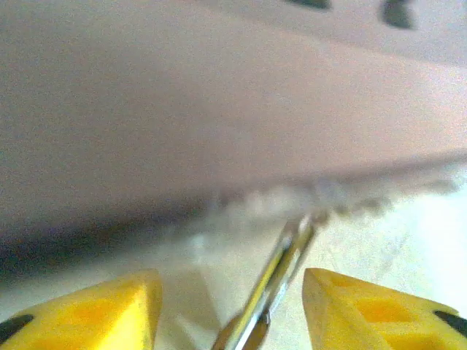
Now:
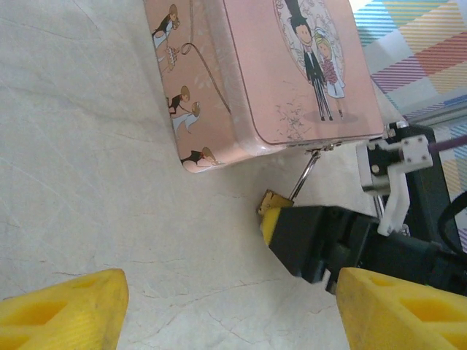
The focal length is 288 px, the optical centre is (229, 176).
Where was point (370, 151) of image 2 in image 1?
moved
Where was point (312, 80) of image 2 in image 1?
out of view
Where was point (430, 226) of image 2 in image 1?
out of view
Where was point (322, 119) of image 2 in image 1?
out of view
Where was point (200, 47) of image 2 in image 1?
out of view
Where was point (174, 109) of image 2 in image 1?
out of view
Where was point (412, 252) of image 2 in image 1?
moved
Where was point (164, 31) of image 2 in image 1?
out of view
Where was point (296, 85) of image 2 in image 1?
out of view
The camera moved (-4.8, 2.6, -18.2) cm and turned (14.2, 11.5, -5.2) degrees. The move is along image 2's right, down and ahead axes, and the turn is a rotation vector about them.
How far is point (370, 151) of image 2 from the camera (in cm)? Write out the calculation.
In image 1: it moved, so can't triangulate
Depth by eye ≈ 22.8 cm
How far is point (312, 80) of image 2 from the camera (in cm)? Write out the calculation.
In image 1: out of view, so can't triangulate
Depth by eye ≈ 24.3 cm
